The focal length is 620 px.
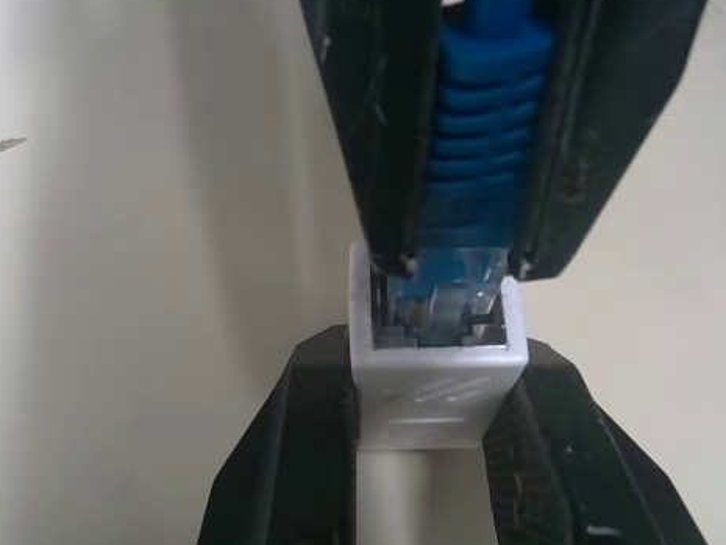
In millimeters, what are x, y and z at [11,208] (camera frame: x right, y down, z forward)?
(-63, -11, 109)

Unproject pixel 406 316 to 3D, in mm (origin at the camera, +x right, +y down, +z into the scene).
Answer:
(5, 5, 70)

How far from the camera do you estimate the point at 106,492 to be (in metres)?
0.091

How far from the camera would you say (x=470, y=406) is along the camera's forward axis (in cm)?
8.0

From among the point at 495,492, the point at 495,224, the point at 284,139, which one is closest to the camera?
the point at 495,224

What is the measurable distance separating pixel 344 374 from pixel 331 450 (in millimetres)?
12

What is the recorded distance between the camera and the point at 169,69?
0.408ft

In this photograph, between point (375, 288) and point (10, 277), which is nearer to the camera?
point (375, 288)

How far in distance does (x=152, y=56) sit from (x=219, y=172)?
0.103 feet

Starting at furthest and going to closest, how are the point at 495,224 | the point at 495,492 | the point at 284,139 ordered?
the point at 284,139 → the point at 495,492 → the point at 495,224

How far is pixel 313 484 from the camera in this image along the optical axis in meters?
0.061

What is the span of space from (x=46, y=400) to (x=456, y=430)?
0.064m

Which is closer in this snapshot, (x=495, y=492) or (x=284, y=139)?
(x=495, y=492)

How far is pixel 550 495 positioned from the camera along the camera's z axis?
6.3 centimetres

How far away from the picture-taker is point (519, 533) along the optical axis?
0.072 m

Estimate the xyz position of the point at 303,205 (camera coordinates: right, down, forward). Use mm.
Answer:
(-11, -12, 114)

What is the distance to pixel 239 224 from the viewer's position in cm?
11.1

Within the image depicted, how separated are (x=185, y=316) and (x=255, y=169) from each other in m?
0.031

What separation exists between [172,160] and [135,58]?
0.026 m

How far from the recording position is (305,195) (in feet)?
0.376

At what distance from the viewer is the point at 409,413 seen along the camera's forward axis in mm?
82

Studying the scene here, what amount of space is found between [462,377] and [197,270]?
54 millimetres

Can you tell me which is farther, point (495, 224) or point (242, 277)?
point (242, 277)
